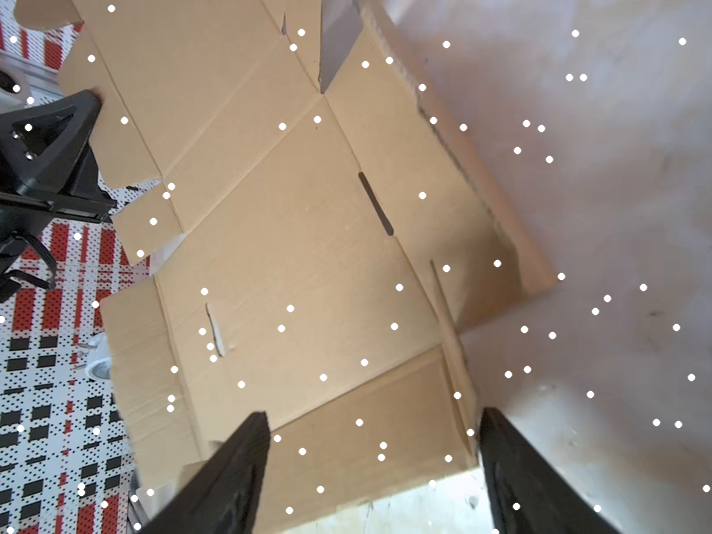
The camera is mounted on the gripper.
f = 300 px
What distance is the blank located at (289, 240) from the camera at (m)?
Around 0.190 m.
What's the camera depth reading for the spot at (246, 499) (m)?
0.082 m from the camera.
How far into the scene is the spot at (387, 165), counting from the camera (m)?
0.149 m from the camera.
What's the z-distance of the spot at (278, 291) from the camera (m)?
Roughly 0.196 m from the viewpoint.
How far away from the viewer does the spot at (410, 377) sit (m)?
About 0.142 m from the camera.
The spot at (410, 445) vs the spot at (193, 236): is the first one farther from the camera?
no
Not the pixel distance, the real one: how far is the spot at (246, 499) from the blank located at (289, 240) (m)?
That's roughly 0.131 m.
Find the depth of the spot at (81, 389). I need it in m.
It's roughly 0.593 m from the lens.
